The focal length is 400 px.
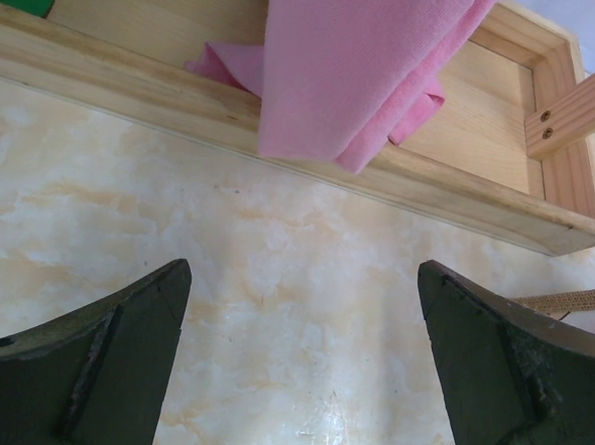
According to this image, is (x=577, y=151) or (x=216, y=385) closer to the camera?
(x=216, y=385)

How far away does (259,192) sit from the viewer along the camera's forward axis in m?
0.280

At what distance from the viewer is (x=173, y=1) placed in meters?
0.304

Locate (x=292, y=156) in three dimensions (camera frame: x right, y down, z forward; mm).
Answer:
(-2, -35, 211)

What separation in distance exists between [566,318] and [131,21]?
1.195ft

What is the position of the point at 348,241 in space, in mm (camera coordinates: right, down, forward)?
(38, 14, 291)

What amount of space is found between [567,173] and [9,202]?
43.1 cm

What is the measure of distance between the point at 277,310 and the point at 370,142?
13.4cm

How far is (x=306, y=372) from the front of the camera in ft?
0.815

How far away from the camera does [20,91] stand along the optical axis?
0.819ft

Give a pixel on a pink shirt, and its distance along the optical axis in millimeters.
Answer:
[376,68], 129 millimeters

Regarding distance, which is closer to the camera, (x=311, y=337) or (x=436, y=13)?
(x=436, y=13)

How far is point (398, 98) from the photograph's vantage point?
14.4 cm

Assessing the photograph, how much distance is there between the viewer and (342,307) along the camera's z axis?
27.1 centimetres

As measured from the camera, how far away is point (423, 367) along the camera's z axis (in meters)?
0.276

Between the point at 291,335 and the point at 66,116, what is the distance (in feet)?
0.668

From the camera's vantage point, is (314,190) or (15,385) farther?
(314,190)

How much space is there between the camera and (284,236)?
275 millimetres
